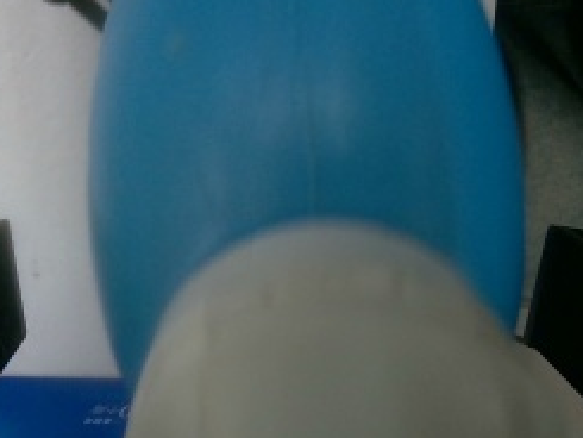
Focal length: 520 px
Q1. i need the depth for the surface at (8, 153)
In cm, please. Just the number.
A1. 23

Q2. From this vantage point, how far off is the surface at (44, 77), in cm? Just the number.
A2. 23

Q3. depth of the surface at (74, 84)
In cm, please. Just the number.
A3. 23

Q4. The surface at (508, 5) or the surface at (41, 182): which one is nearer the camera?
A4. surface at (41, 182)

